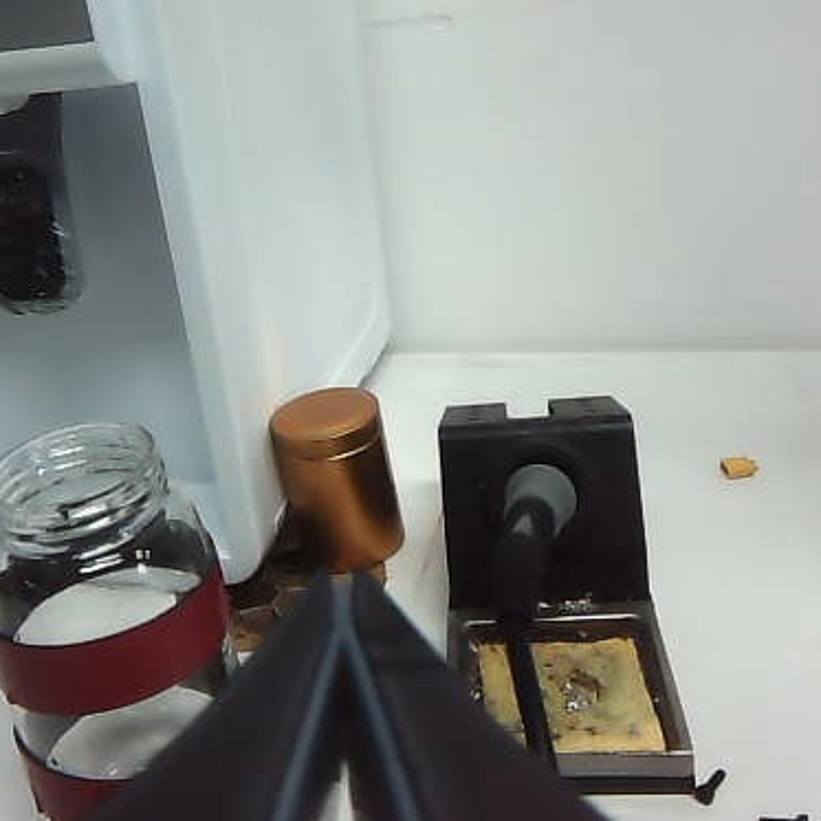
Prompt: How far would the fingers have to move in a straight line to touch the copper-brown cylinder @ (337, 474)?
(A) 55.1 centimeters (B) 17.9 centimeters (C) 31.4 centimeters
Response: C

Prompt: To grab the bottle @ (95, 652), do I steer left or right?
(A) right (B) left
Response: B

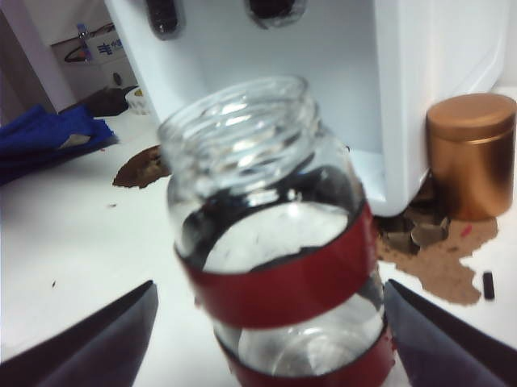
Prompt: How far would the fingers have to move in a straight line to touch the copper cylinder @ (470, 154)?
(A) 10.8 centimeters (B) 18.1 centimeters (C) 6.5 centimeters (D) 3.9 centimeters
Response: B

Prompt: To grab the bottle @ (275, 243), do I steer left or right?
(A) left (B) right
Response: B

